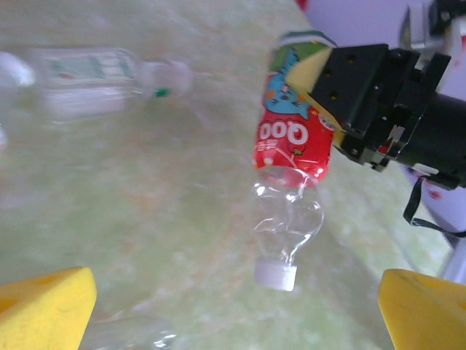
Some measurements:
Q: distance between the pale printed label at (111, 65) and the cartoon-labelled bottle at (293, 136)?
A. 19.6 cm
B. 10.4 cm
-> A.
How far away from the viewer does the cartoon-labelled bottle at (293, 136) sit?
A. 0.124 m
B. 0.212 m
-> B.
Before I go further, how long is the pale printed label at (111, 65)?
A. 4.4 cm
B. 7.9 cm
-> B.
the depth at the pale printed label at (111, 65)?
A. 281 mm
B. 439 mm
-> A.
